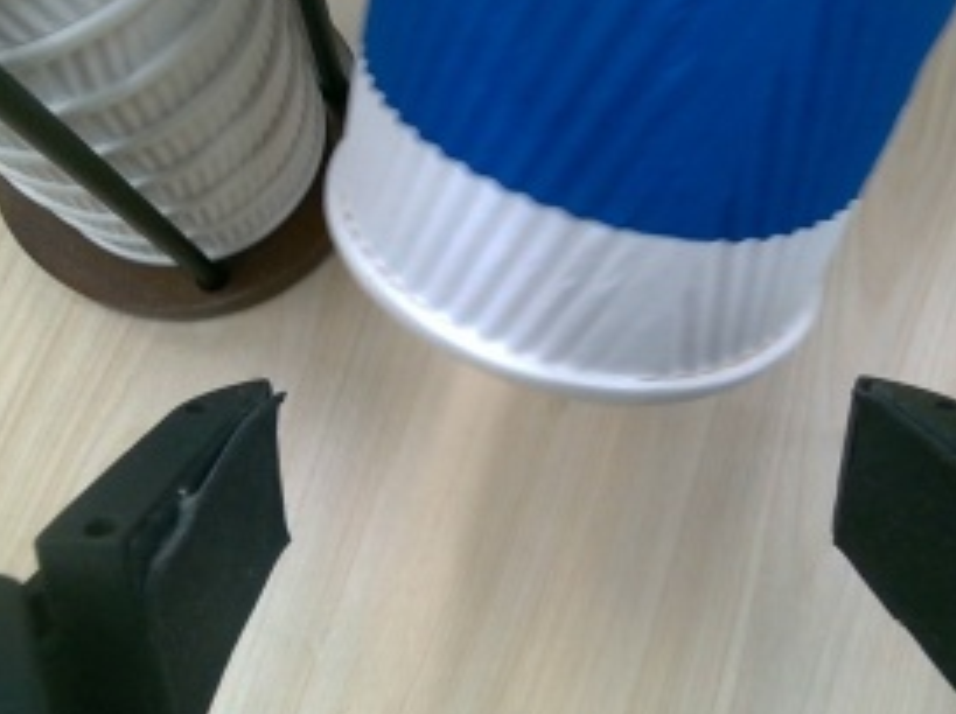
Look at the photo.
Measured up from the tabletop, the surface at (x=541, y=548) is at 0 in.
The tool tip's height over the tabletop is 4 in.
